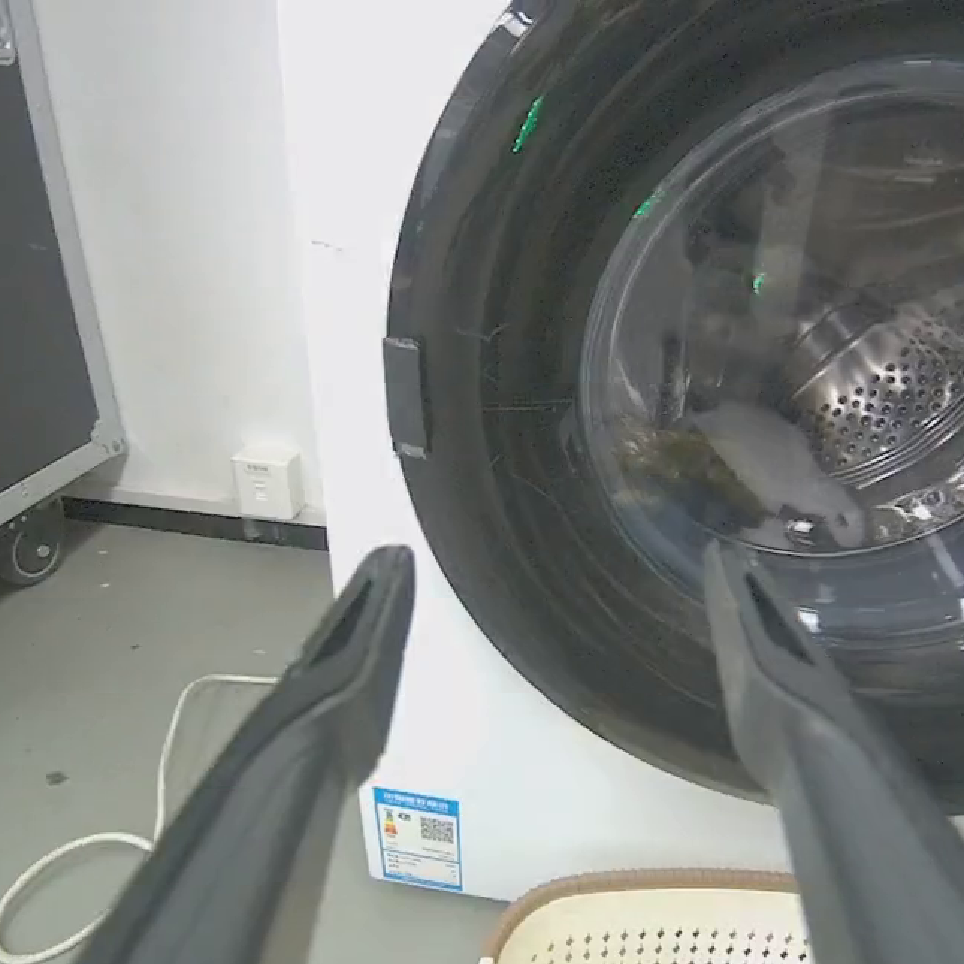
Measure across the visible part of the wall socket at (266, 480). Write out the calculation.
True size ≈ 11.5 cm
Opposite edges: (266, 445), (268, 518)
Apparent size = √((268 − 266)² + (518 − 445)²) = 73 px
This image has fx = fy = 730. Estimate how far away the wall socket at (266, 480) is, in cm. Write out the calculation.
Depth = focal length × true size ÷ apparent size = 730 × 11.5 ÷ 73 = 115.0 cm
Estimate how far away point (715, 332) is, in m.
0.395
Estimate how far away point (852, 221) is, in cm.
35.6
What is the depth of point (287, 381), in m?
1.036
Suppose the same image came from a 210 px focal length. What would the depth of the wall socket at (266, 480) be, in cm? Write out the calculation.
Depth = focal length × true size ÷ apparent size = 210 × 11.5 ÷ 73 = 33.1 cm
